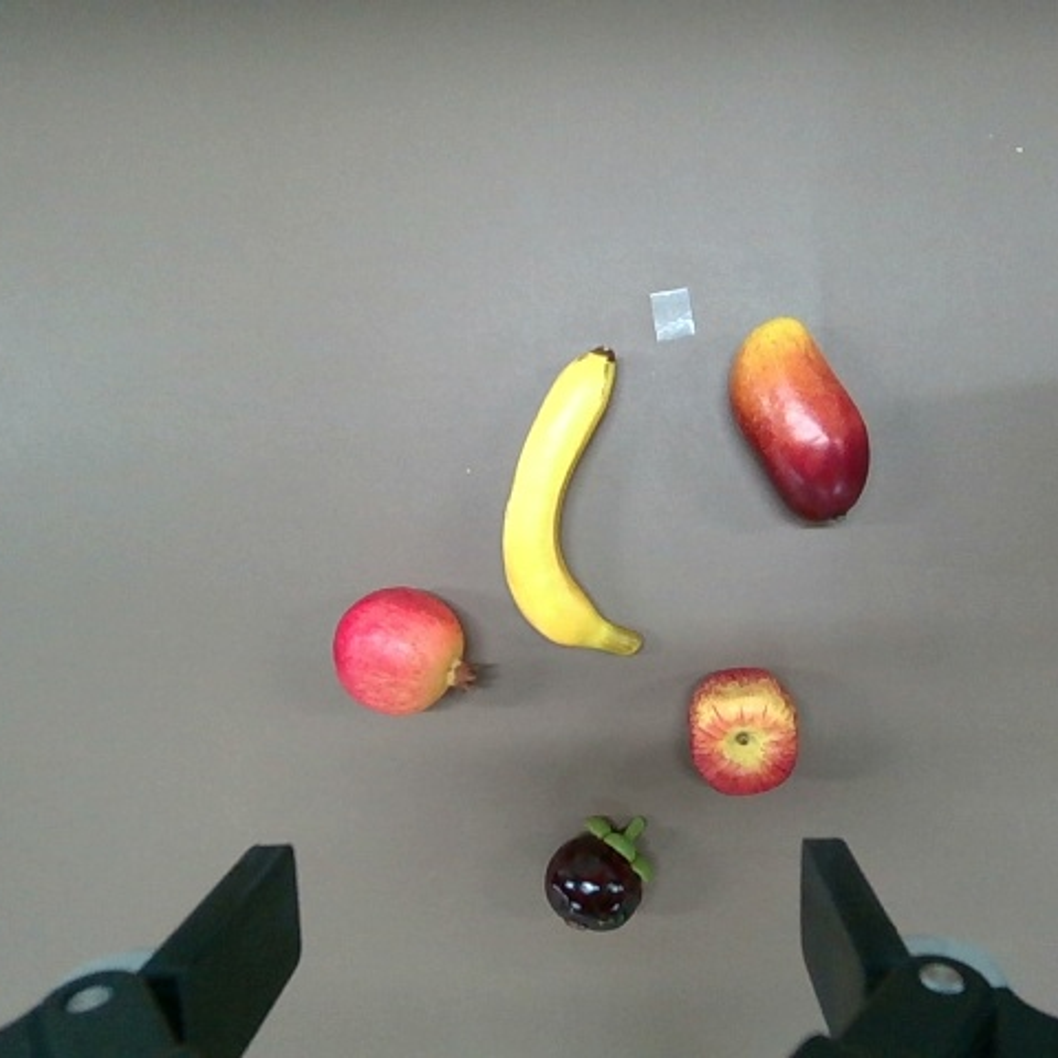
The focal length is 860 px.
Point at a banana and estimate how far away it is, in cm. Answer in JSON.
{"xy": [549, 600], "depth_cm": 51.9}
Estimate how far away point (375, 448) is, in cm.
55.3
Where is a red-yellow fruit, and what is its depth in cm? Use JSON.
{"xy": [805, 428], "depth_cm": 47.8}
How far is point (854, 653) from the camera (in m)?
0.543
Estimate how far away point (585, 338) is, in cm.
53.8
